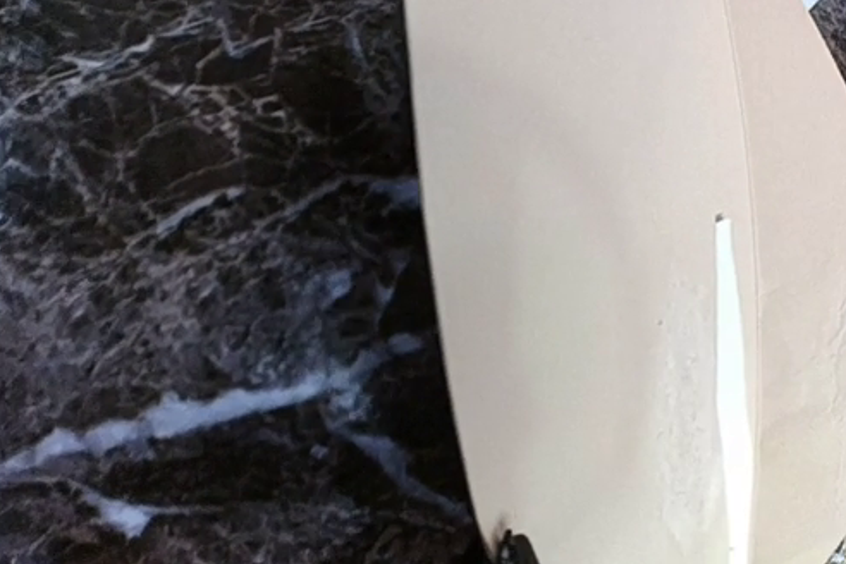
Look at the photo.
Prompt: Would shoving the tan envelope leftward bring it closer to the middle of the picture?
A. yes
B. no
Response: A

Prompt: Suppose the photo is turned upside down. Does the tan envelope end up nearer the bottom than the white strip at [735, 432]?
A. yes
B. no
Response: A

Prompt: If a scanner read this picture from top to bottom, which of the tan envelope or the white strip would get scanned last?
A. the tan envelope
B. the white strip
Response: B

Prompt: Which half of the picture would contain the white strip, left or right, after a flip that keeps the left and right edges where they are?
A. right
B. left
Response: A

